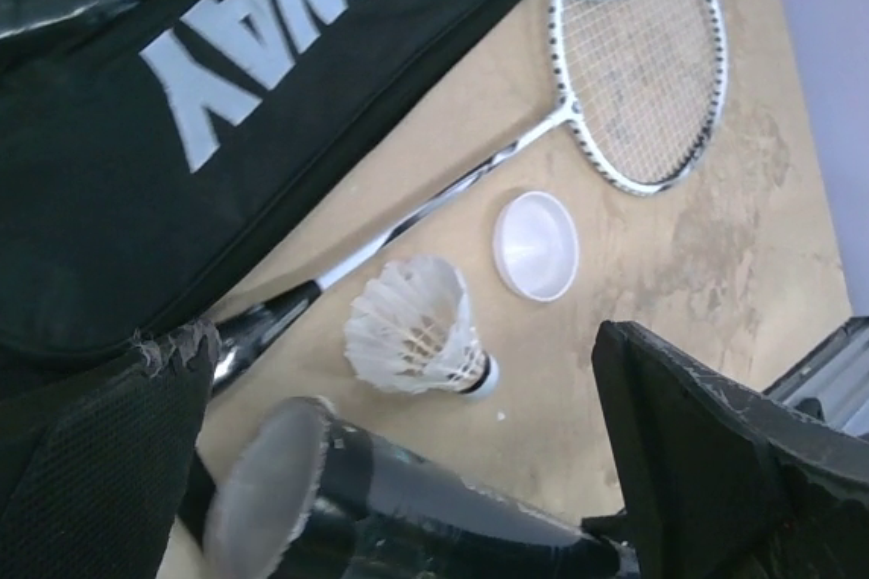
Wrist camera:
In standard image coordinates, where y grows downward, which of the silver racket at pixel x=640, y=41 or the white shuttlecock has the smaller y value? Answer in JSON.
=> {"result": "the silver racket"}
Which direction word would guide someone correctly about where the white shuttlecock is relative to the silver racket, left or right? Answer in JSON.
=> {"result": "left"}
Suppose something hits the silver racket on the side opposite the white shuttlecock. Does the silver racket move left or right in the image? Answer in JSON.
=> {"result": "left"}
